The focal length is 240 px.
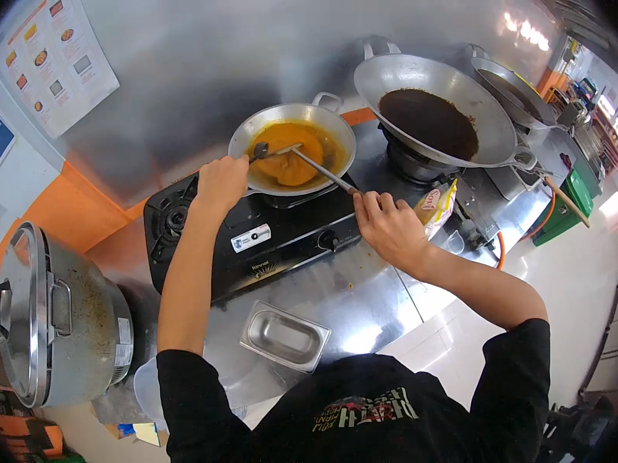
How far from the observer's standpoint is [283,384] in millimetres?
488

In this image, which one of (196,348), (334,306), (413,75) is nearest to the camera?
(196,348)

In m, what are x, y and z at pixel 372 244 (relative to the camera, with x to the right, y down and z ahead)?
(0.088, 0.018, 0.320)

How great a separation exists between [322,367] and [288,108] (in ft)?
2.211

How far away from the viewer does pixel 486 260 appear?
60.8 centimetres

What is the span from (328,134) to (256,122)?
0.191m

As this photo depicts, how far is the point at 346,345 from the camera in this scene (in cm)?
53.7

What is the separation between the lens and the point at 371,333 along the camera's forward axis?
0.538m

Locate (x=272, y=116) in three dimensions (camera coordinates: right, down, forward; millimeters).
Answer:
(-96, -307, 573)

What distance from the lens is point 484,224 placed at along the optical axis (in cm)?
55.8

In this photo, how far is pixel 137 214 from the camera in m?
0.717

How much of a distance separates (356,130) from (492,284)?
859 millimetres

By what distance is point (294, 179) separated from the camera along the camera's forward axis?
556 millimetres

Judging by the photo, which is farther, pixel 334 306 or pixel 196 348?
pixel 334 306

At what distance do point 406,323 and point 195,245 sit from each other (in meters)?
0.522

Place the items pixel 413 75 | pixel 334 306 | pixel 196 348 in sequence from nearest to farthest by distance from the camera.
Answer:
1. pixel 196 348
2. pixel 334 306
3. pixel 413 75

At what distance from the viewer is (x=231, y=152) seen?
51.8 centimetres

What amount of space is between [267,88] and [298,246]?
0.736 metres

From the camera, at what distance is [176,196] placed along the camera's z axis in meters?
0.563

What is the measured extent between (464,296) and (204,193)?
0.399 m

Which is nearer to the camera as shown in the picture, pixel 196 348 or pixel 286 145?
pixel 196 348

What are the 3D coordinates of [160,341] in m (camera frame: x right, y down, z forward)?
(-0.197, 0.147, 0.246)
